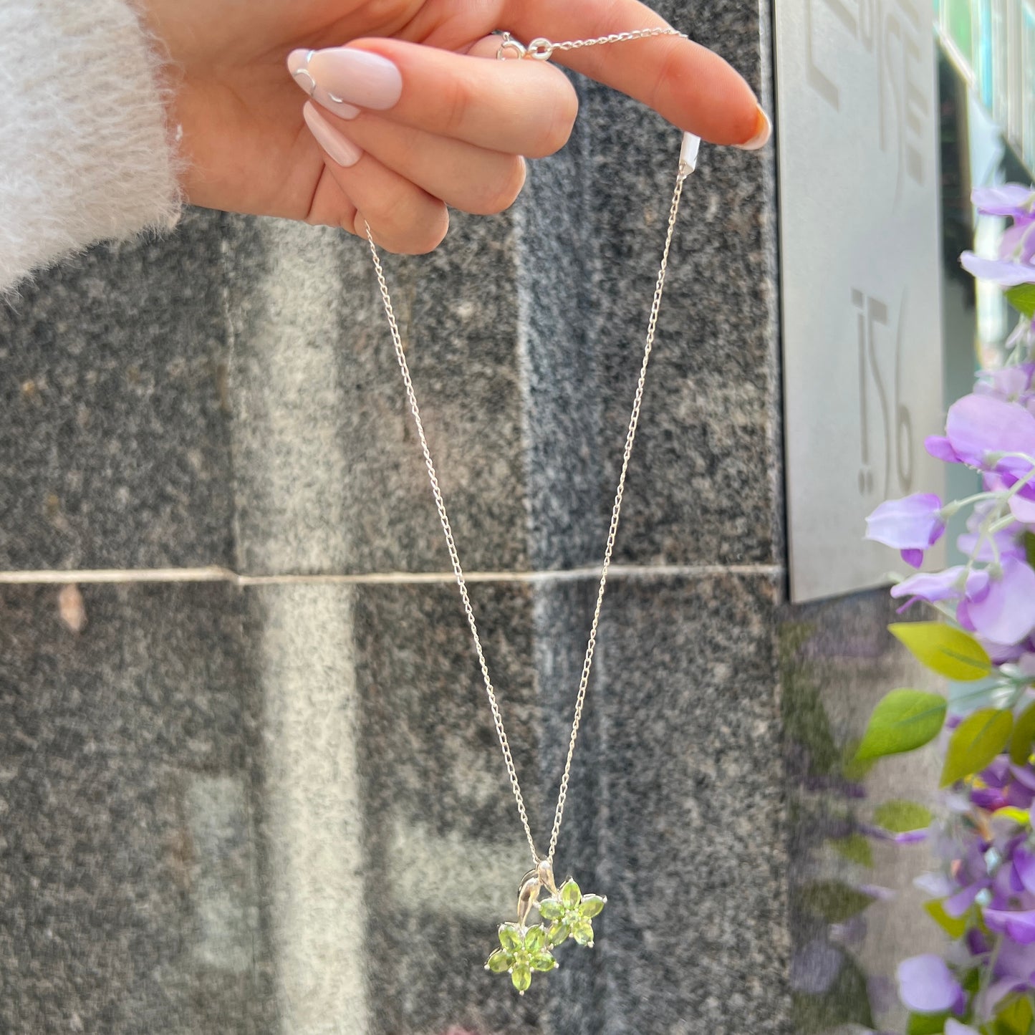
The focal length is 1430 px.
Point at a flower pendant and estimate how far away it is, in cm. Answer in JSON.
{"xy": [548, 932], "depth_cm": 30.4}
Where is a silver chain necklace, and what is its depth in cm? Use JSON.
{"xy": [562, 897], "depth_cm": 30.8}
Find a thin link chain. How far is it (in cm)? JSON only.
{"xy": [613, 512], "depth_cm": 35.5}
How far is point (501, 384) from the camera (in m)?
0.341
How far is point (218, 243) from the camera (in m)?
0.377
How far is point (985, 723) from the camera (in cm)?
28.2
